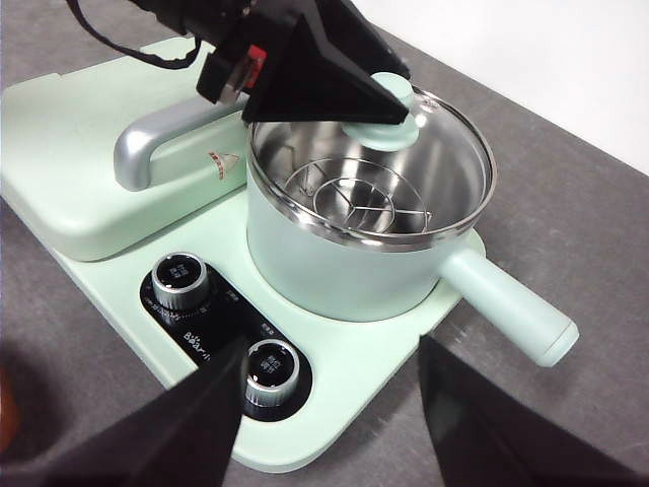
> Give me the fingertip distance to the pot at (363, 212). Give it in cm. Return JSON.
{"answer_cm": 23.1}
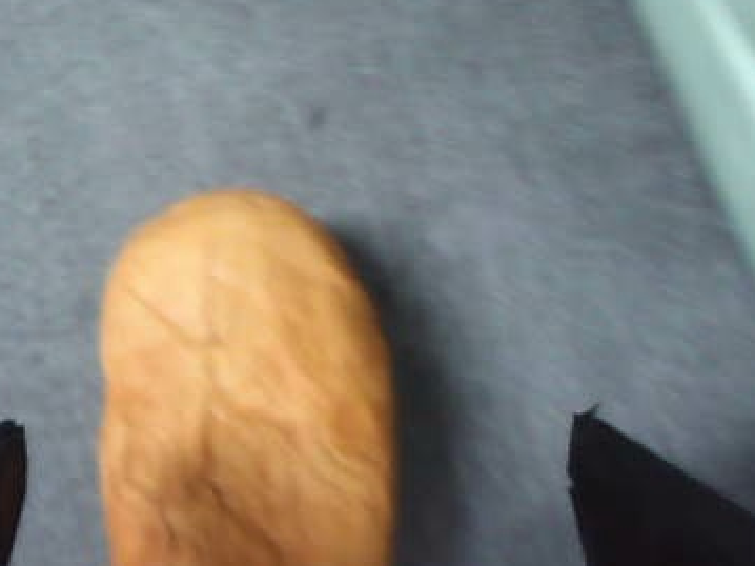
> Give me the fingertip distance to the potato at (249, 466). Give it in cm. Return JSON.
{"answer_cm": 1.6}
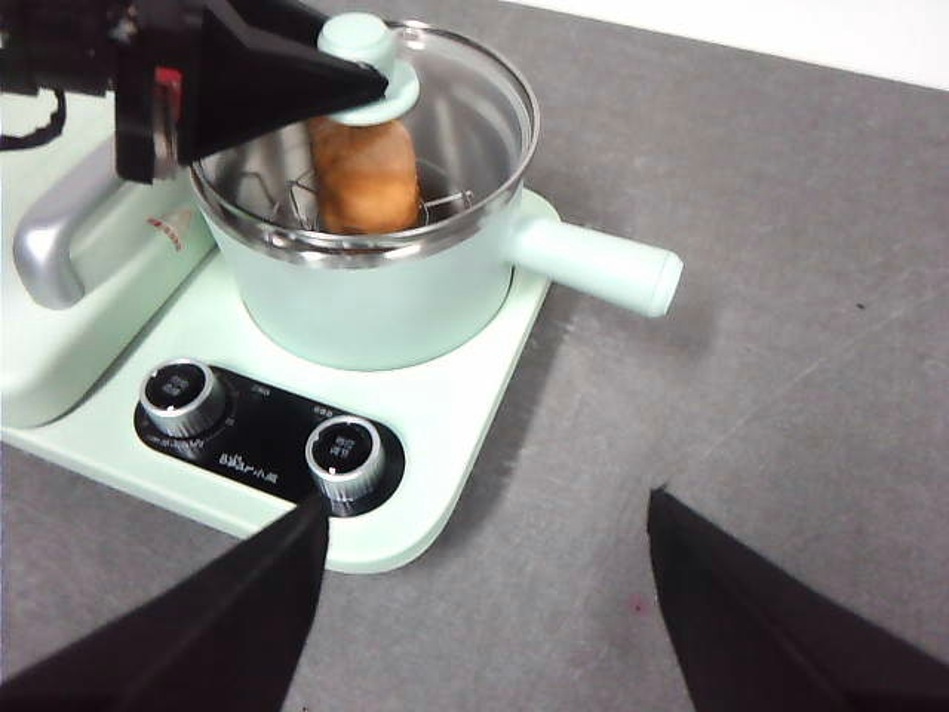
> Give me the fingertip distance to the knob at (183, 399). Give it in cm. Return JSON.
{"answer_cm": 23.1}
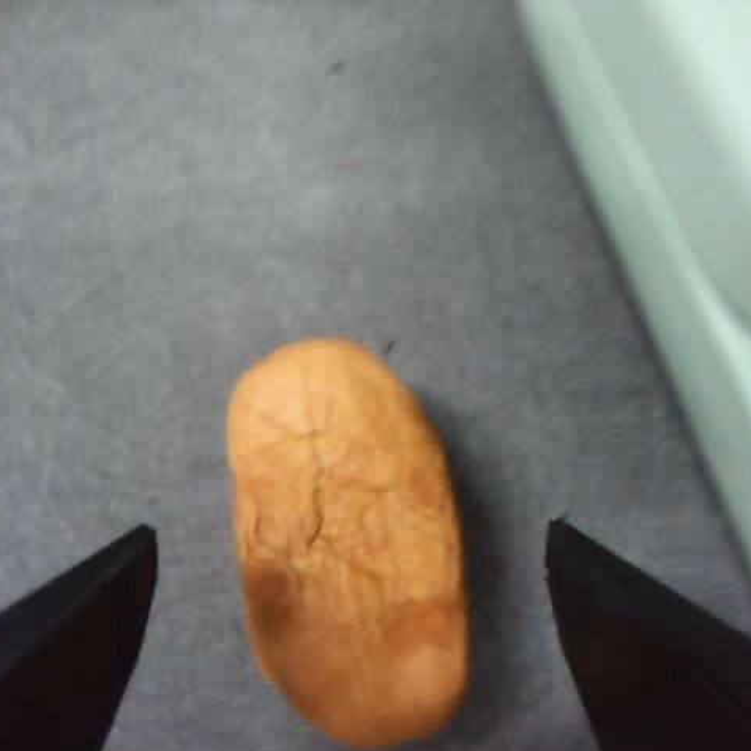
> Give me the fingertip distance to the potato at (346, 527). Give it in cm. Return JSON.
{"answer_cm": 1.7}
